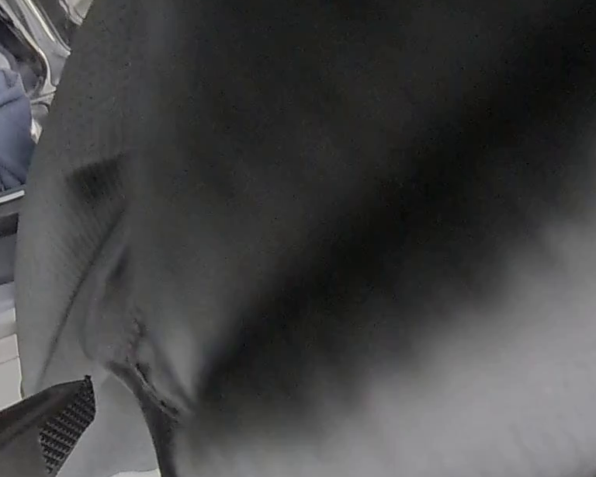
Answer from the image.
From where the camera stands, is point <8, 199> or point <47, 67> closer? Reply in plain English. point <8, 199>
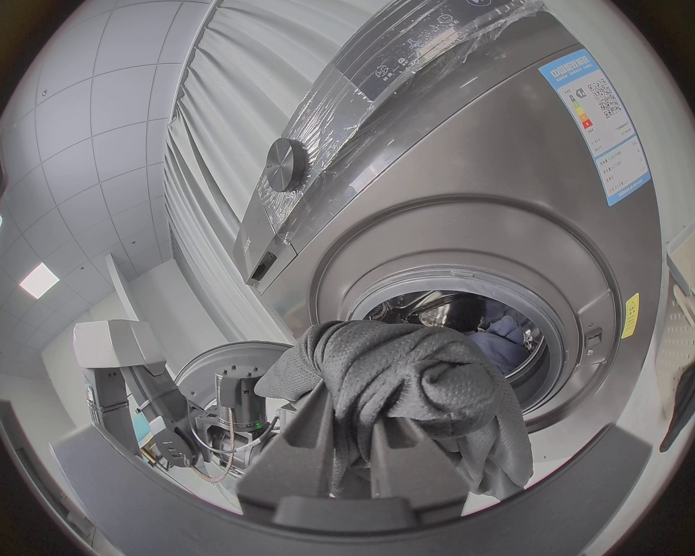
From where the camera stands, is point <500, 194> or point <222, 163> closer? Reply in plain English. point <500, 194>
